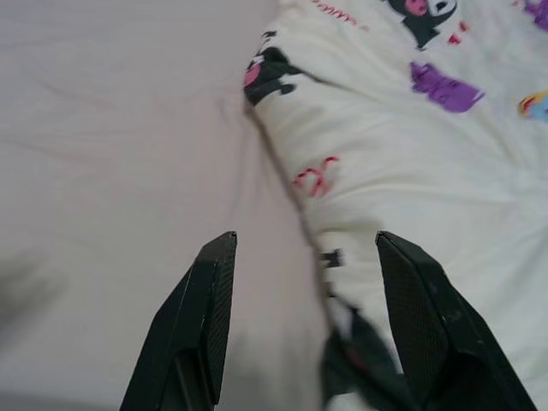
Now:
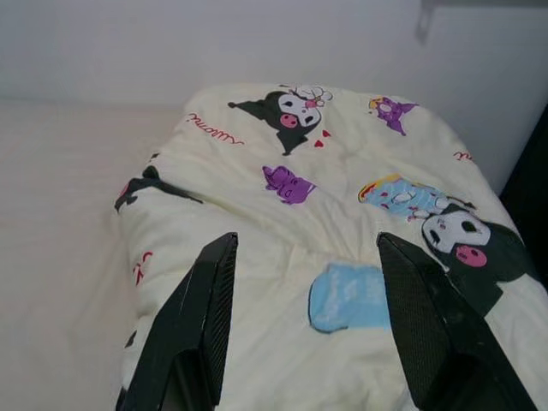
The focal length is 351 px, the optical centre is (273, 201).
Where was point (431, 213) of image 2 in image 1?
out of view
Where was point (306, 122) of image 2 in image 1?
[438, 10]
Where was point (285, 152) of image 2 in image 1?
[418, 46]
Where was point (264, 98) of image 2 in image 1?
out of view
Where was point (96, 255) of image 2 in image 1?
[224, 152]
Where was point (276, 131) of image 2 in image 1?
[402, 18]
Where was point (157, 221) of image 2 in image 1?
[336, 119]
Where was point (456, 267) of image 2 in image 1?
out of view
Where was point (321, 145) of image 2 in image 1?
[457, 41]
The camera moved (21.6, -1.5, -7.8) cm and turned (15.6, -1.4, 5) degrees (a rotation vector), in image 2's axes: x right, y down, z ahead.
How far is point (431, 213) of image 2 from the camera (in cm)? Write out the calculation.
In image 1: out of view, so can't triangulate
Depth by eye ~ 54.1 cm
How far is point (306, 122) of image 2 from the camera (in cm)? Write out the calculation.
In image 1: (438, 10)
Lens distortion: small
Corrected for the turn = (438, 10) rotated by (-15.6, 1.4, -5) degrees = (419, 107)
Shift in x = 419 - 306 = 113 px
Pixels from centre = 419 - 273 = 146 px
Depth = (focal length * move right - pixels from centre * move ahead) / shift = (351 * 21.6 - 146 * (-7.8)) / 113 = (7581.6 - (-1138.8)) / 113 = 8720.4 / 113 = 77.2 cm
